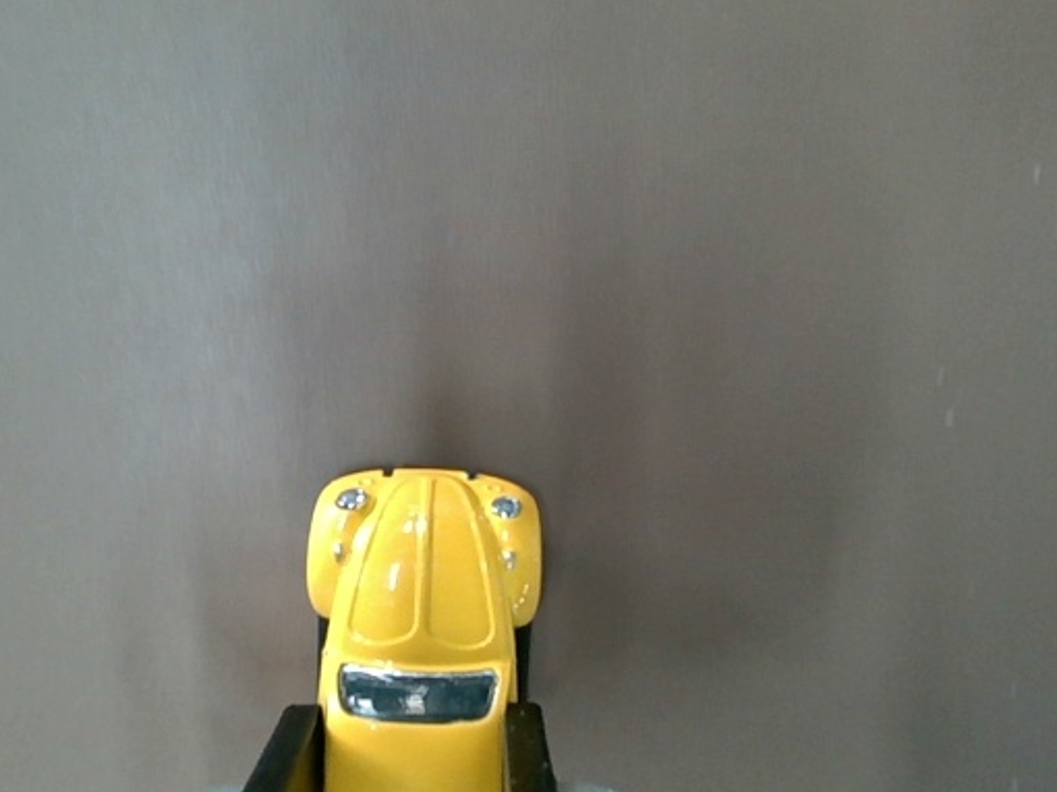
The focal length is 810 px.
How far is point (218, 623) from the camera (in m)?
0.18
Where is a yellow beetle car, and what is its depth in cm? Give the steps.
Position in the image: (423, 558)
Endpoints: (320, 700), (508, 700)
Span in pixels = 508 - 320 = 188 px
True span ~ 3.4 cm
Depth = focal length * true span / span in pixels = 810 * 3.4 / 188 = 14.6 cm
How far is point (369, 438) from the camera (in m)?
0.17
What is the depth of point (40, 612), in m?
0.18
